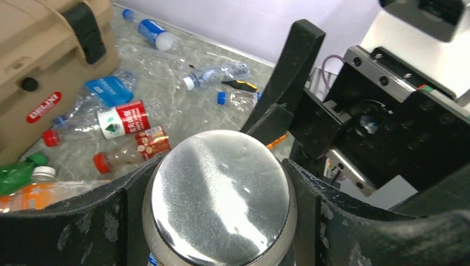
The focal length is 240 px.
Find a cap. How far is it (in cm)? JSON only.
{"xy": [102, 165], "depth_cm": 44.6}
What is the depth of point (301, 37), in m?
0.15
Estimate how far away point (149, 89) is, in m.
0.59
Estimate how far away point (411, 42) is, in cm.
12.9
